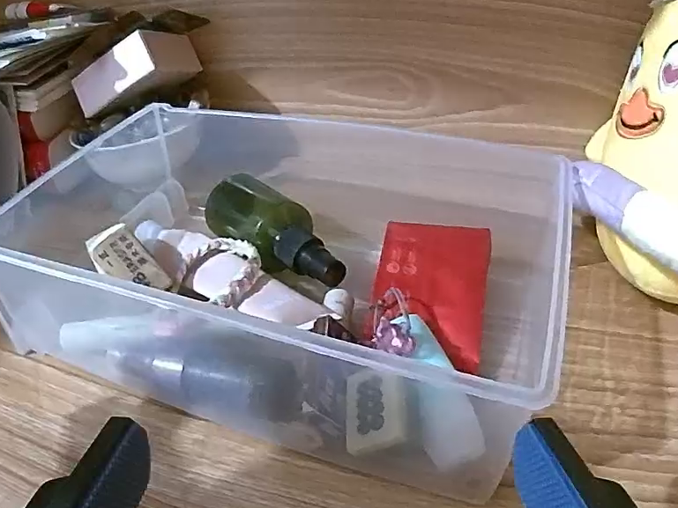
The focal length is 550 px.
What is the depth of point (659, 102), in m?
0.22
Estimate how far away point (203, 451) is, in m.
0.22
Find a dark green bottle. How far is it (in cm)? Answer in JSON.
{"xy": [247, 208], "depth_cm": 28.9}
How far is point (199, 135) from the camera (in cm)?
32.6
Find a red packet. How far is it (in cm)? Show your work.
Position in the image: (437, 268)
Endpoints: (373, 289), (484, 301)
Size in the image = sqrt((484 - 373)^2 + (301 - 289)^2) = 112 px
Actual size ≈ 5.4 cm
Depth = focal length * actual size / size in the image = 550 * 5.4 / 112 = 26.5 cm
